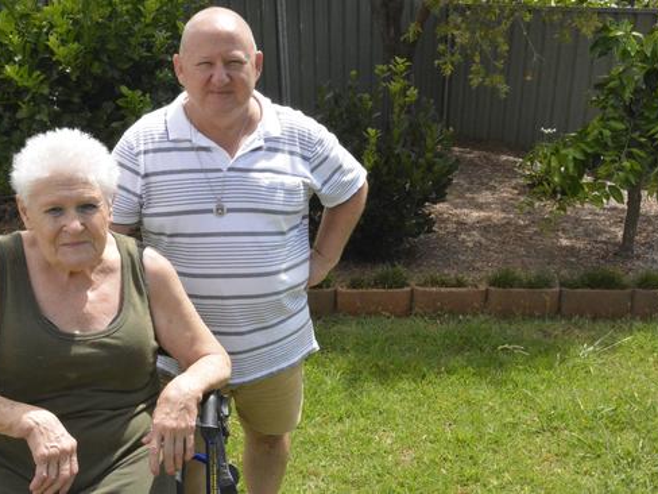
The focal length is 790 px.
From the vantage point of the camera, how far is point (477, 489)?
2.97 meters

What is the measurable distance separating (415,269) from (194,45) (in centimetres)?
312

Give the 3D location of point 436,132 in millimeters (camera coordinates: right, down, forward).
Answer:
(663, -706, 4961)

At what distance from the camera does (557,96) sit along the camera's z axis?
326 inches

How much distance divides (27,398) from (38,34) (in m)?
2.89

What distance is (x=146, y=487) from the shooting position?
1965 mm

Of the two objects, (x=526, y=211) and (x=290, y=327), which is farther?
(x=526, y=211)

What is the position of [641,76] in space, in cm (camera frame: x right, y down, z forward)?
(185, -101, 481)

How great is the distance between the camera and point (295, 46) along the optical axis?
746 centimetres

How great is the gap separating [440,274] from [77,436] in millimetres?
2994

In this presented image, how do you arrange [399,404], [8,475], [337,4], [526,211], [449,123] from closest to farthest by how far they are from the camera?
[8,475] → [399,404] → [526,211] → [337,4] → [449,123]

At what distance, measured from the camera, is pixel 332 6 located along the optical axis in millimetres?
7689

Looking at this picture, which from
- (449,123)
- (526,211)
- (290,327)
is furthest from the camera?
(449,123)

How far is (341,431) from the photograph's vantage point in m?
3.30

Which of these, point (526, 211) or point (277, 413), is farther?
point (526, 211)

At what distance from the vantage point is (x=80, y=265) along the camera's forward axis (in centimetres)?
192

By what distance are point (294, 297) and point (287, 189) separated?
0.34m

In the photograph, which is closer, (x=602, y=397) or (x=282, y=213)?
(x=282, y=213)

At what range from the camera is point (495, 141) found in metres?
8.92

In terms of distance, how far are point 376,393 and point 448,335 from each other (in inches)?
28.5

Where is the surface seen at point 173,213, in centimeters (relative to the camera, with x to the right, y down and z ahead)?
(-41, -9, 210)

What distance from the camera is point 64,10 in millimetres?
4239

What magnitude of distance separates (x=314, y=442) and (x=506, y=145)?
20.4 feet
